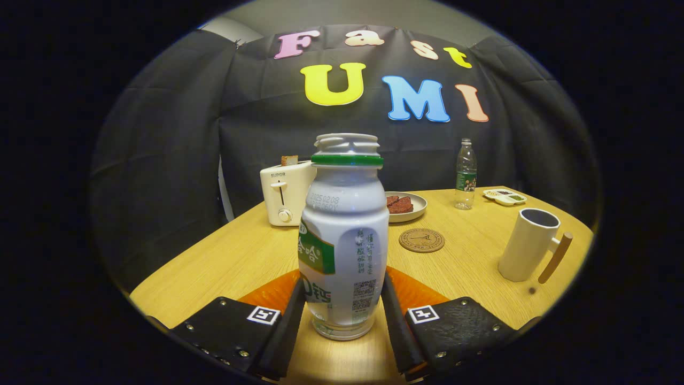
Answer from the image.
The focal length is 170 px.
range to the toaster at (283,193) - 34 cm.
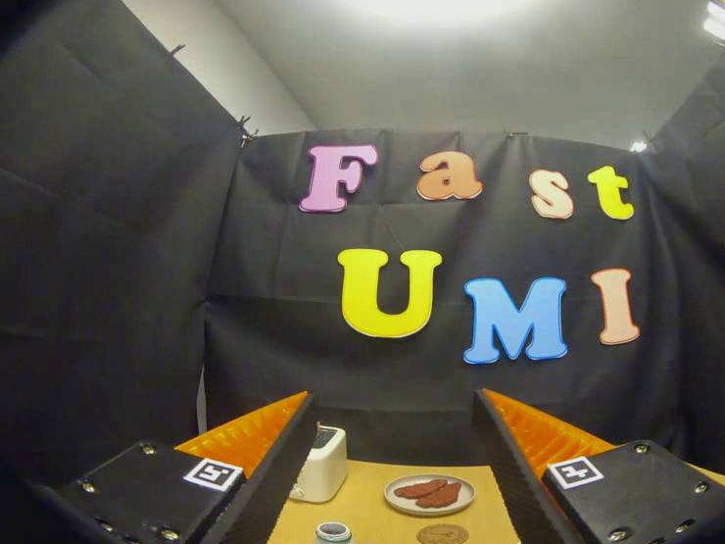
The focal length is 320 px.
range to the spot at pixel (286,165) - 111 cm.
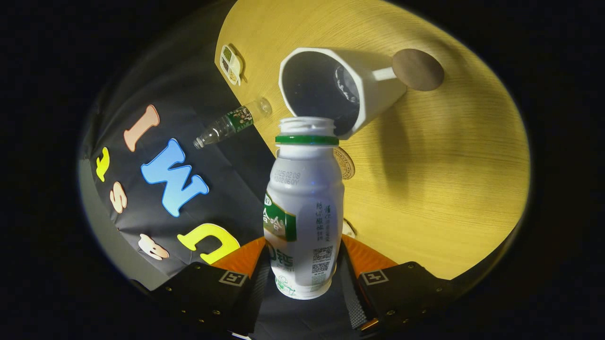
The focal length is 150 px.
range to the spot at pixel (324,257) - 9 cm.
